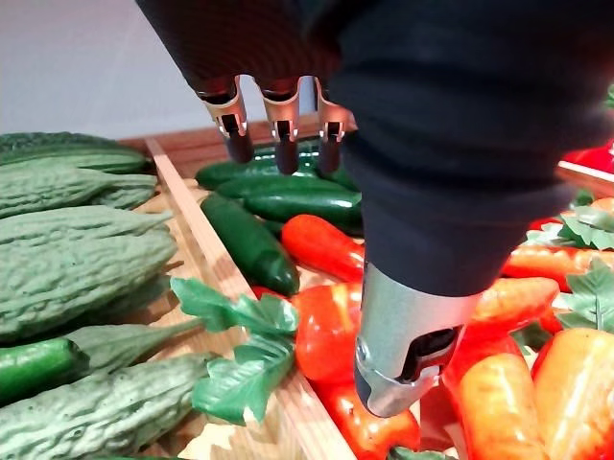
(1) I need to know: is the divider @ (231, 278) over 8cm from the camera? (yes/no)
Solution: Yes
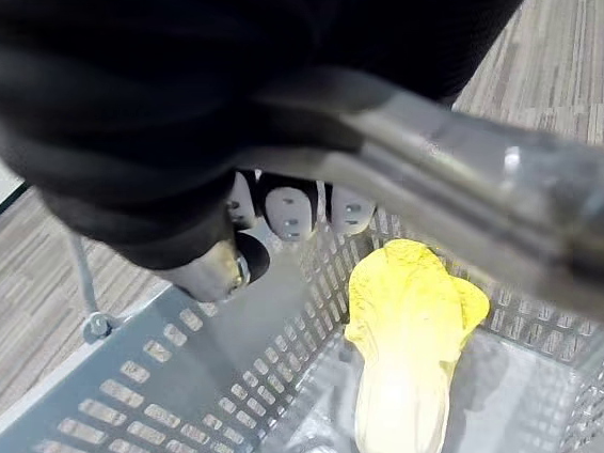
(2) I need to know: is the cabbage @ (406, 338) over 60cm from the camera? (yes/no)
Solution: No
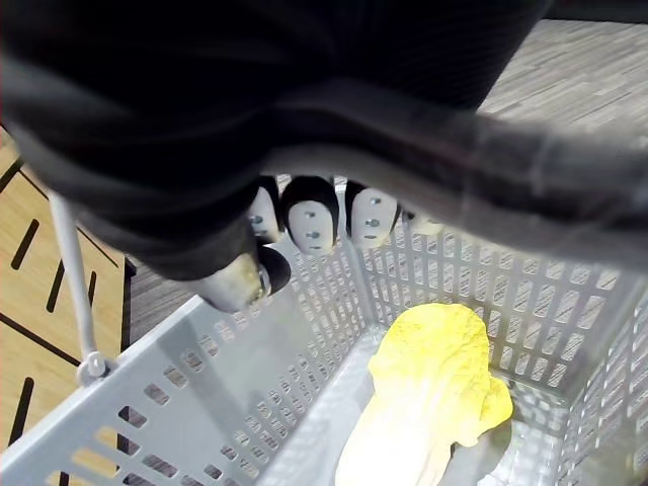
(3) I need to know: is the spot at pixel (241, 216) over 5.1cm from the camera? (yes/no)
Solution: Yes
